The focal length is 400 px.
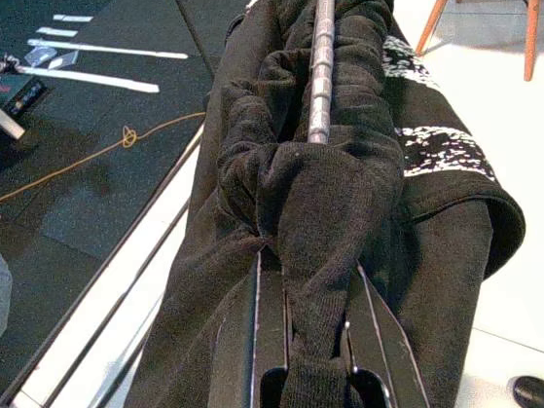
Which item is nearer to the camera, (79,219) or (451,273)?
(451,273)

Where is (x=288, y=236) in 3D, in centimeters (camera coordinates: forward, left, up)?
(7.9, -0.3, -0.6)

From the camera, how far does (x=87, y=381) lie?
89.6cm

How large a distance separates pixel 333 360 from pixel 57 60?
193.1 cm

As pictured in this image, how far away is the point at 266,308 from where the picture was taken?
0.240 feet

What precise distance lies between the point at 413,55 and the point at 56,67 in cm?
176.0

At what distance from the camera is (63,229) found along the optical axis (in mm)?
1135

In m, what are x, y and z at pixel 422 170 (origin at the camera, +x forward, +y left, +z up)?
(0.170, -0.065, 0.014)

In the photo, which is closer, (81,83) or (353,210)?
(353,210)

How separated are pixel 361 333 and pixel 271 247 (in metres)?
0.027

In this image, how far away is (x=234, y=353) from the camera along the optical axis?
6.7 centimetres

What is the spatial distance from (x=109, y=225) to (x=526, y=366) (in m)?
1.040

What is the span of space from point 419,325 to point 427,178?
0.227 feet

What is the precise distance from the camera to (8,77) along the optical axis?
1.525 m

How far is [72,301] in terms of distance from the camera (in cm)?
100.1

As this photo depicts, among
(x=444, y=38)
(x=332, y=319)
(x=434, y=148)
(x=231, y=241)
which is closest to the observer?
(x=332, y=319)

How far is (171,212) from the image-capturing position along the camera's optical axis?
1.094m

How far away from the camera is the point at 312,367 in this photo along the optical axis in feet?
0.218

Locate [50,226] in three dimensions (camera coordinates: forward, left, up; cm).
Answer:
(115.2, 64.6, -6.5)

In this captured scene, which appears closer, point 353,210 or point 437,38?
point 353,210

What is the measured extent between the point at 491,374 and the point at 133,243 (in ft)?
2.884

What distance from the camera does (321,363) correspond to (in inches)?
2.64

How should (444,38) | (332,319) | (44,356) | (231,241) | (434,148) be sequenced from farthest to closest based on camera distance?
1. (444,38)
2. (44,356)
3. (434,148)
4. (231,241)
5. (332,319)
